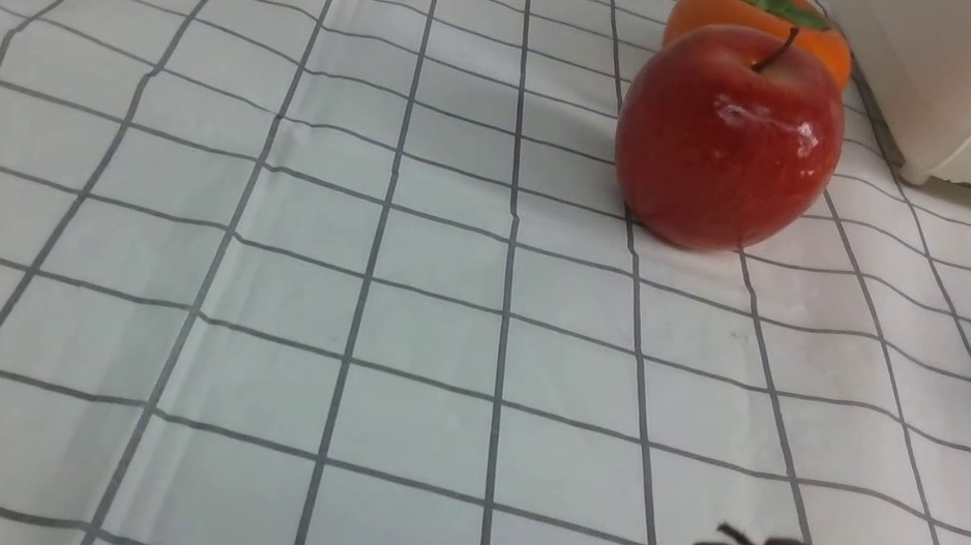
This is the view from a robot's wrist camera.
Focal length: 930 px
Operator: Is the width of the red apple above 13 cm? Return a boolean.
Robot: False
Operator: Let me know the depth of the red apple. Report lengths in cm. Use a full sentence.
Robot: The red apple is at a depth of 32.0 cm.
